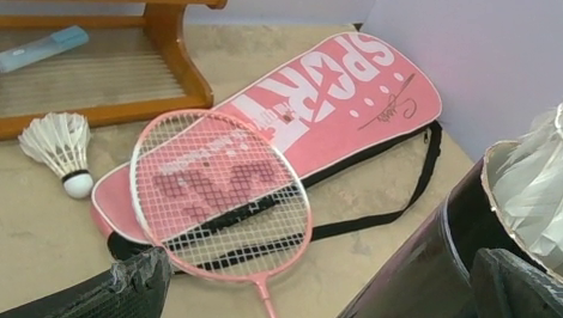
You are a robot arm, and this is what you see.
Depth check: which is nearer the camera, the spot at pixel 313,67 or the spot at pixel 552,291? the spot at pixel 552,291
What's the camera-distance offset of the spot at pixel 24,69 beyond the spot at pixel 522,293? 540 millimetres
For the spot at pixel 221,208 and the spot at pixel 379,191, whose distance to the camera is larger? the spot at pixel 379,191
